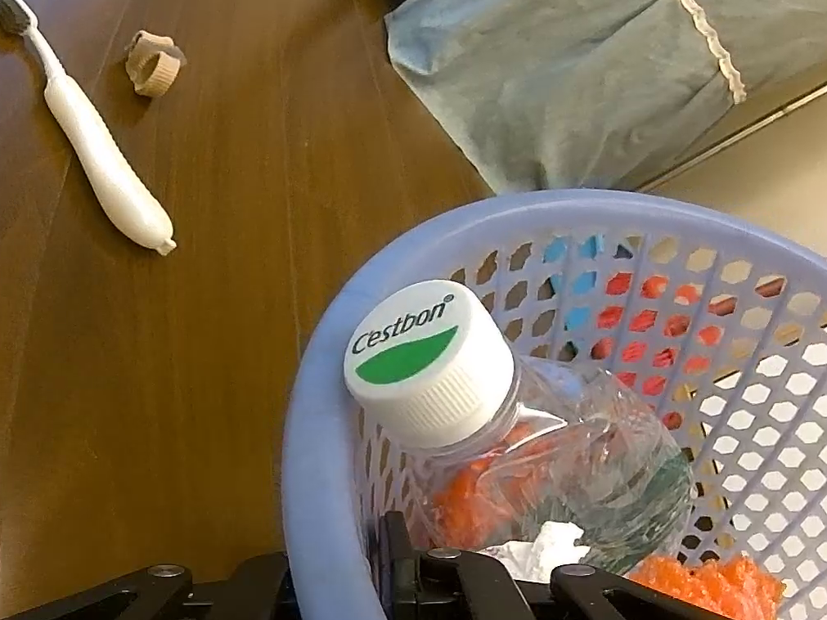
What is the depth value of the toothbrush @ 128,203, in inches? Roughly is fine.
Maybe 10 inches.
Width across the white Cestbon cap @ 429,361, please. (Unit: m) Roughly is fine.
It's about 0.03 meters across.
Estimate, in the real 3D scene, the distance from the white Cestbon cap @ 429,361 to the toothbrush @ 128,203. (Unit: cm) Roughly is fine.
roughly 20 centimeters
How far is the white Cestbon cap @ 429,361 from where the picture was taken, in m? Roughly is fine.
That's 0.11 meters.
